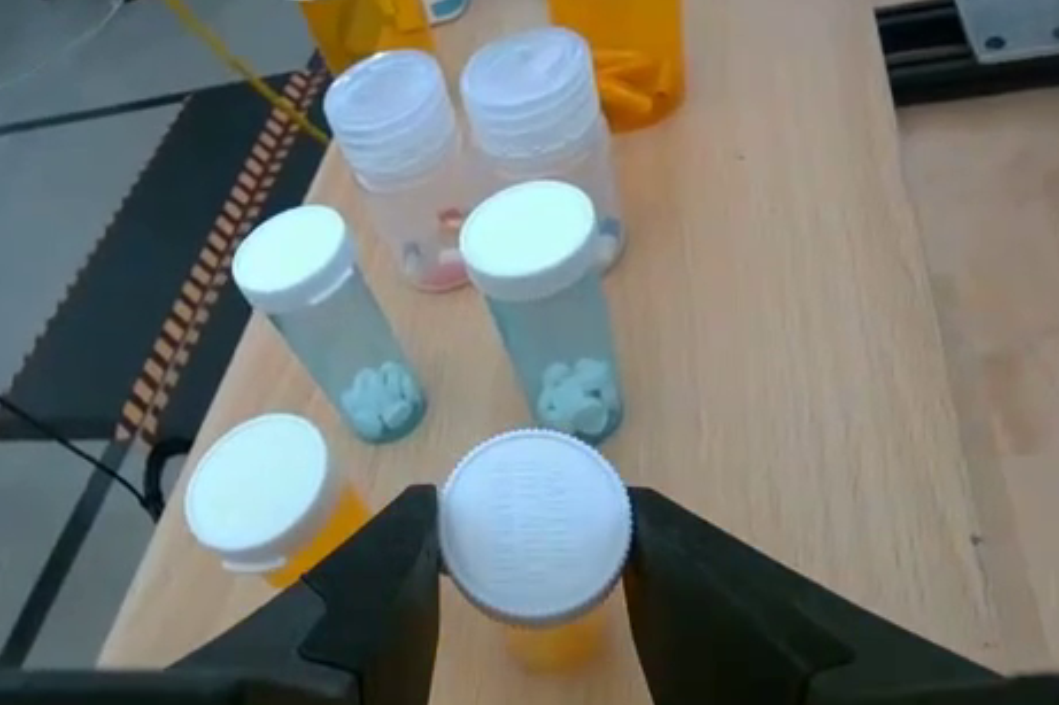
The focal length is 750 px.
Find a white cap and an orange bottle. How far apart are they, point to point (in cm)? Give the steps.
White cap: at (534, 497), depth ≈ 9.8 cm
Orange bottle: at (387, 28), depth ≈ 25.0 cm
Offset across the image ≈ 14.3 cm
Depth offset = 25.0 − 9.8 = 15.2 cm
Total distance = √(offset across the image² + depth offset²) = √(14.3² + 15.2²) = 20.9 cm
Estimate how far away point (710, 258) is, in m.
0.201
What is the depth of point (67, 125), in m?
2.806
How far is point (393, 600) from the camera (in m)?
0.071
